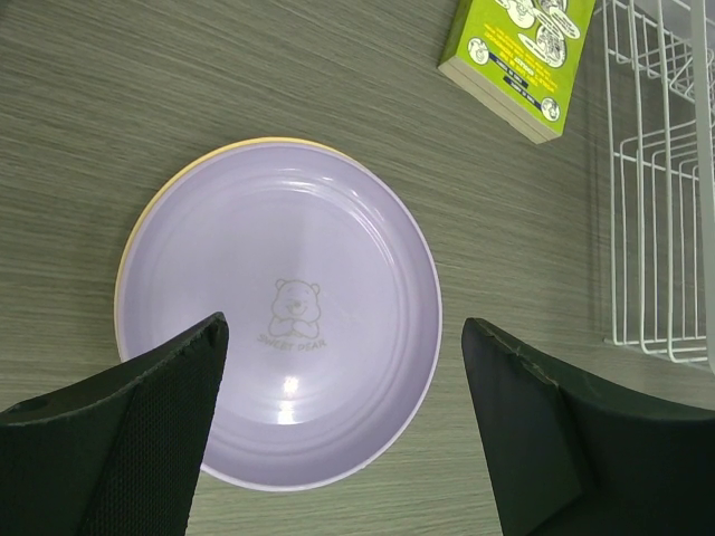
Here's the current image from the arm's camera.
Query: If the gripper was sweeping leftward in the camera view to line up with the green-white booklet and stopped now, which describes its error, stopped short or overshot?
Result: overshot
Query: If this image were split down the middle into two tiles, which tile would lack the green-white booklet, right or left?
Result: left
